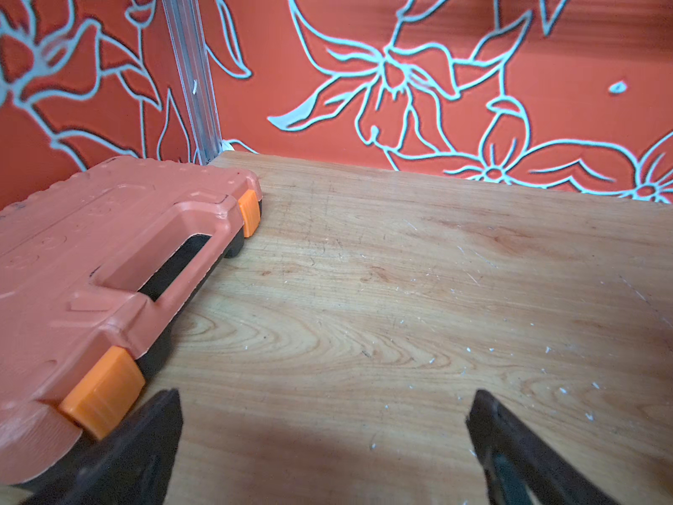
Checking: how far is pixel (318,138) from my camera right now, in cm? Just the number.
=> 49.4
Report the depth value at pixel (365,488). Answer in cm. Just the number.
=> 16.0
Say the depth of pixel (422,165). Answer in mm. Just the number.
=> 495
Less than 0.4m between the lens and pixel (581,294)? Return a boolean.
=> true
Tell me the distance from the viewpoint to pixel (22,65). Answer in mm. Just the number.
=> 242
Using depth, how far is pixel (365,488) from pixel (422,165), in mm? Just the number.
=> 448
